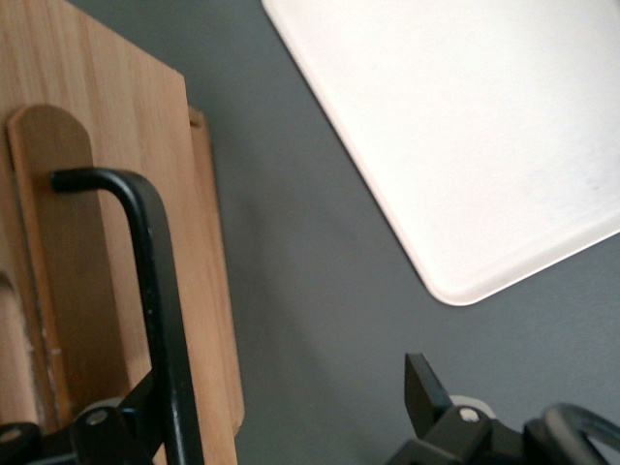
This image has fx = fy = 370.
### In this picture, how far from the camera is the handle at x=160, y=292?
11.1 cm

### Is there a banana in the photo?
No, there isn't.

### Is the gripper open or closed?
The gripper is open, with a wide gap between its black fingers.

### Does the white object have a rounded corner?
Yes, the corner of the white object that is in view is rounded.

